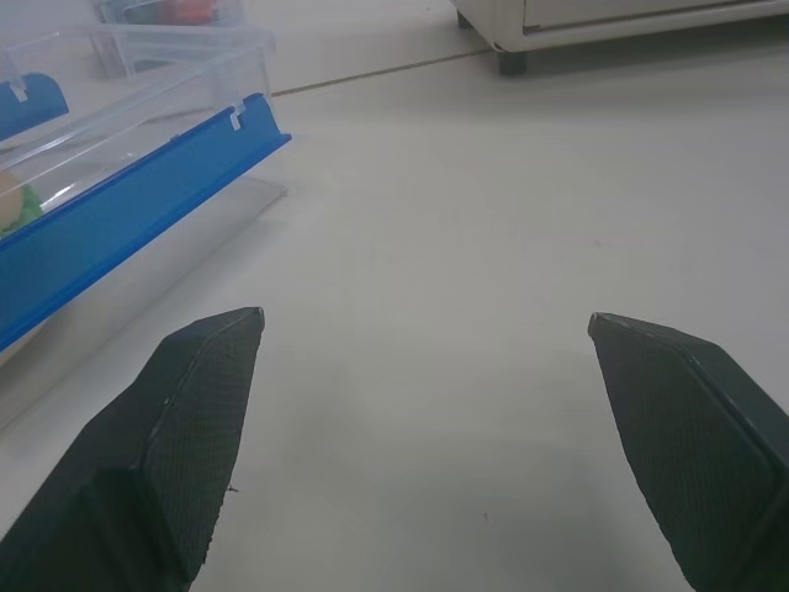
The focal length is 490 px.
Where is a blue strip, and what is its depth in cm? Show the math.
Pixel: (58, 255)
Endpoints: (102, 183), (146, 243)
Size in the image = √((146 − 102)² + (243 − 183)²) = 74 px
Physical size ≈ 2.2 cm
Distance from the camera = focal length × physical size / size in the image = 490 × 2.2 / 74 = 14.6 cm
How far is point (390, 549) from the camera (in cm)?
10.1
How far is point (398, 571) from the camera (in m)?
0.097
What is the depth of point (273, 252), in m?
0.187
